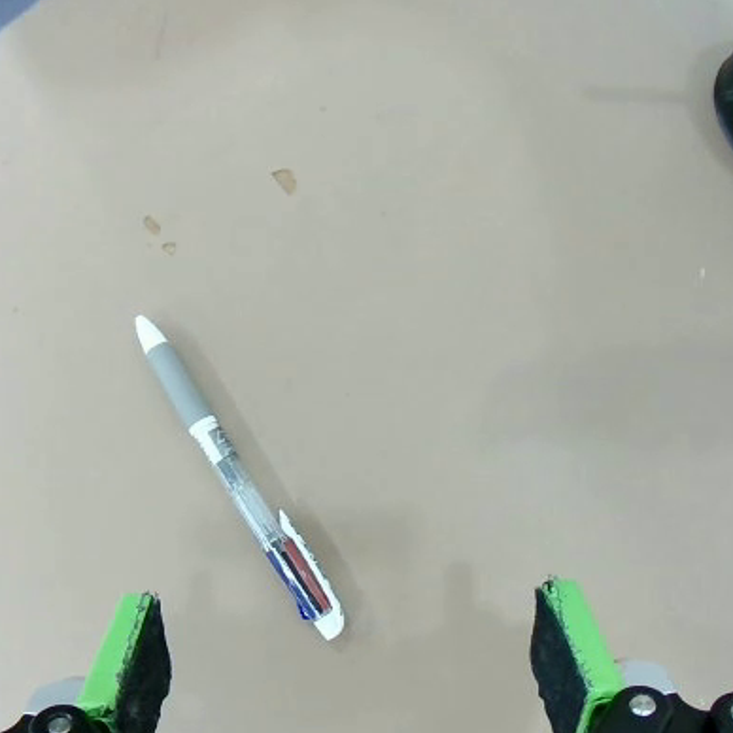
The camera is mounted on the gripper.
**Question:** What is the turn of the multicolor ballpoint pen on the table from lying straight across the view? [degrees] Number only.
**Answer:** 56

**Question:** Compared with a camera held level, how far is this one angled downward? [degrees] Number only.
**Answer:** 78

